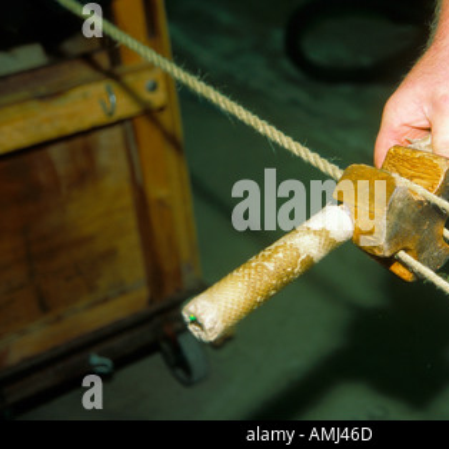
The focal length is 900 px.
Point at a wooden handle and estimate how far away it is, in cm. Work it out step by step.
Pixel: (266, 273)
Edge pixels: (190, 329), (349, 215)
Size in the image = √((349 − 190)² + (329 − 215)²) = 196 px
Real size ≈ 14.3 cm
Distance from the camera = focal length × real size / size in the image = 900 × 14.3 / 196 = 65.7 cm
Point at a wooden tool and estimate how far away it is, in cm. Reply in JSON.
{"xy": [363, 220], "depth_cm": 69.6}
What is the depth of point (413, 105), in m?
0.821
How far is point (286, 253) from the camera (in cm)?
66.5
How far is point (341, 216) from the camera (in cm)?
69.5
